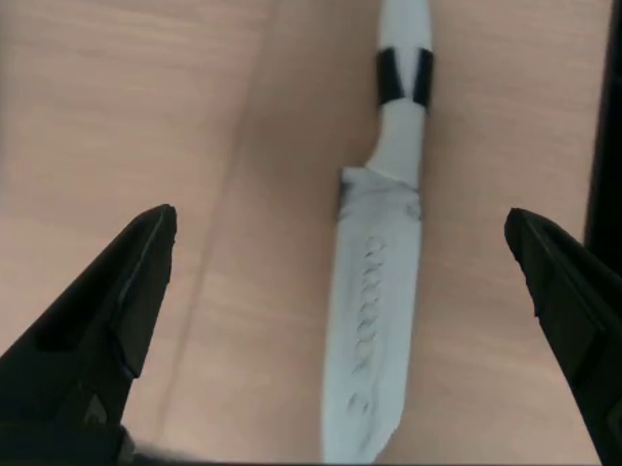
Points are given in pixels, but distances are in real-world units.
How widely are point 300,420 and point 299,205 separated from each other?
11.3 cm

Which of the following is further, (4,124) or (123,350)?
(4,124)

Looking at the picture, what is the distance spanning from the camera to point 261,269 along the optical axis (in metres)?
0.241

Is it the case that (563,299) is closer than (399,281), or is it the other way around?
(563,299)

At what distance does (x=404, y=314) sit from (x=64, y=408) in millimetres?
178

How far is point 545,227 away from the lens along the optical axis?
0.375 ft

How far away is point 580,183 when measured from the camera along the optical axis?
245 millimetres

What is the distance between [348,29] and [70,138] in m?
0.179

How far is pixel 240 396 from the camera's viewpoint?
0.229 m

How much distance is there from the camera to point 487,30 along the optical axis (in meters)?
0.264

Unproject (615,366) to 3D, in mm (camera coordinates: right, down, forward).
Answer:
(57, 25, 82)

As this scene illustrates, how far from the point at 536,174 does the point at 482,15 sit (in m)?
0.104

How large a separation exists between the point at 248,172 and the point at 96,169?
0.089 meters

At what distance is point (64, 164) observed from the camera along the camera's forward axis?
10.13 inches

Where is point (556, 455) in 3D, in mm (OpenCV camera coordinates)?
(122, 111, 219)

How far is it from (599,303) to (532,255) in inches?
1.06

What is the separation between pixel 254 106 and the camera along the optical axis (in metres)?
0.260

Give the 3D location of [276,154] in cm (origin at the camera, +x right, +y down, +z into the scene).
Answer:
(-2.0, -4.5, 25.4)

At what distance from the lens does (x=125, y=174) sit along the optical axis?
0.836 feet

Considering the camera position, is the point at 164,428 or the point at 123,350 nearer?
the point at 123,350

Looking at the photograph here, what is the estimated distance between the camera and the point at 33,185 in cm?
25.5
